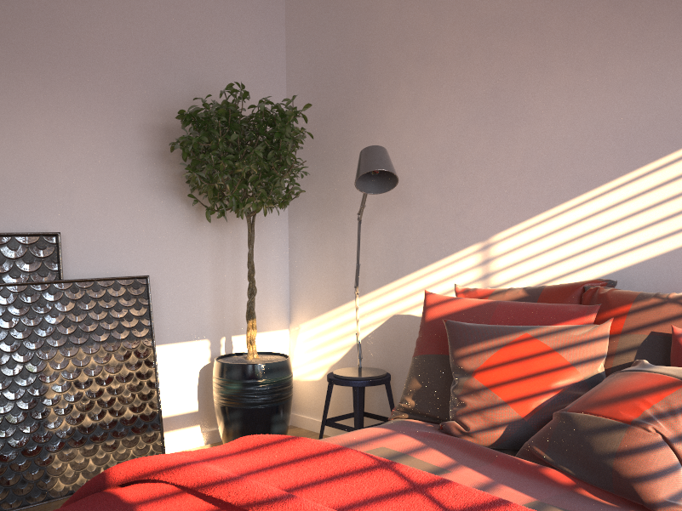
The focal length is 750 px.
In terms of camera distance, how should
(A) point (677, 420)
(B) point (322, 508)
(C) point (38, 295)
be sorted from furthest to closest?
(C) point (38, 295) > (A) point (677, 420) > (B) point (322, 508)

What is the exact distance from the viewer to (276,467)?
2070 mm

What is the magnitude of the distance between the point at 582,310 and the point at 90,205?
245cm

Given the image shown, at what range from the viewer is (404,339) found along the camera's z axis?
4050 mm

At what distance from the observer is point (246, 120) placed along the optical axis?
4302mm

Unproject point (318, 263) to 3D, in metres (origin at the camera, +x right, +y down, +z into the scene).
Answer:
(-0.13, 0.05, 4.54)

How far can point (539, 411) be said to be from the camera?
2479 millimetres

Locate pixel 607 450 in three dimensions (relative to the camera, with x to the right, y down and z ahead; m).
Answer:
(0.72, 0.53, 2.02)

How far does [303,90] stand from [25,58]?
1.60 metres

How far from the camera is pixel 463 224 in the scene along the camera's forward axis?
374cm

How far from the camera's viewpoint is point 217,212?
4376mm

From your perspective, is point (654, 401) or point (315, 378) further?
point (315, 378)

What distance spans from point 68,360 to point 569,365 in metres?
2.30

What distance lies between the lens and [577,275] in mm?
3294

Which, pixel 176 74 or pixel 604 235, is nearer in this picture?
pixel 604 235

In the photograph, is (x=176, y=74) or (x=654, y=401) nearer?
(x=654, y=401)

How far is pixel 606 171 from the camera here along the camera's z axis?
10.5 feet

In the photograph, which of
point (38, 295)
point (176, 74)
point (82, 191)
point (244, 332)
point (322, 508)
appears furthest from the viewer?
point (244, 332)

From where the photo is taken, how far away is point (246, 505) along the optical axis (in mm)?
1707

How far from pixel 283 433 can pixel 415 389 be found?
51.8 inches

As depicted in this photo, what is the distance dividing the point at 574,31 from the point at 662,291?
1172 millimetres

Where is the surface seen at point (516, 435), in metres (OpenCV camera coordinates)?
(0.58, 0.60, 2.47)

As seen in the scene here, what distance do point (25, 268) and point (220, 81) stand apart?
1566 mm
